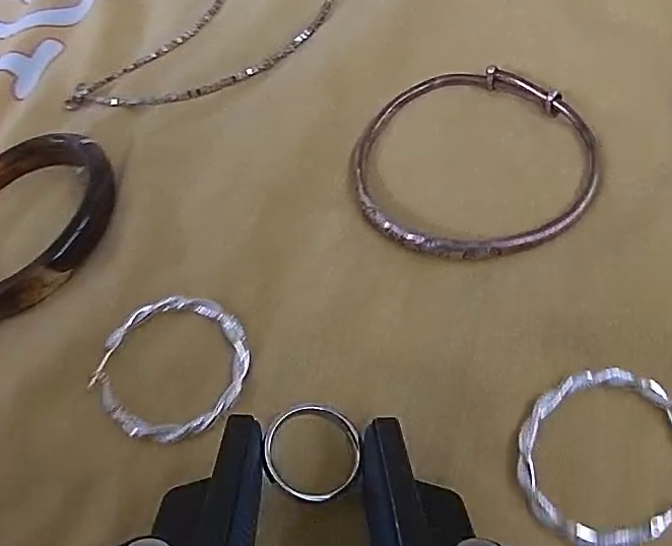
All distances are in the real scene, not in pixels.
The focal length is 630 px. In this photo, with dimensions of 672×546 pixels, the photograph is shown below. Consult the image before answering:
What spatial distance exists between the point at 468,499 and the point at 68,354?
0.110 meters

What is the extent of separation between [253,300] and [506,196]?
71 millimetres

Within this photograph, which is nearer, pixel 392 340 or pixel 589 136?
pixel 392 340

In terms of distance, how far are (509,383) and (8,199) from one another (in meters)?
0.178

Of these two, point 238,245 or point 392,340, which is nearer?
point 392,340

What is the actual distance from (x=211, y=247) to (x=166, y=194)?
0.095 ft

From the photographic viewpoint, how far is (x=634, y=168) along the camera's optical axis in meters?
0.157

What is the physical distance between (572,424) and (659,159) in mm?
82

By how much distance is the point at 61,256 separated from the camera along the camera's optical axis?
17.4 cm

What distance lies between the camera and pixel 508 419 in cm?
12.7

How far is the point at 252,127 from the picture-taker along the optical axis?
197 millimetres

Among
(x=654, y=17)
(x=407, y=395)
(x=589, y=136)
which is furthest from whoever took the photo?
(x=654, y=17)

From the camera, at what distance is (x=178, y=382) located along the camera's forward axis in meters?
0.149

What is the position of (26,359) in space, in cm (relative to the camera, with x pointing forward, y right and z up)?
(16.1, -8.7, -2.5)

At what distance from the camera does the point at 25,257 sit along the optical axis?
0.184 m

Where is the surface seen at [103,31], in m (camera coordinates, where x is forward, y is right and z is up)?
(0.258, -0.106, 0.111)

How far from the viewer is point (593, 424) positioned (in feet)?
0.401

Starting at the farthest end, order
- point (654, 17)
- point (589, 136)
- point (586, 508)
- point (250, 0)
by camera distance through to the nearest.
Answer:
point (250, 0)
point (654, 17)
point (589, 136)
point (586, 508)

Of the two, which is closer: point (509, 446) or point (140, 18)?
point (509, 446)

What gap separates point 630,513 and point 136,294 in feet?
0.442

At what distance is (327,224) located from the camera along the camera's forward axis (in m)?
0.168

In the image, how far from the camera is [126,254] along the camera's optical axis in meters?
0.176

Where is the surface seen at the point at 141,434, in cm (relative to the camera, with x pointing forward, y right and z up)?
(14.1, -4.6, -3.9)
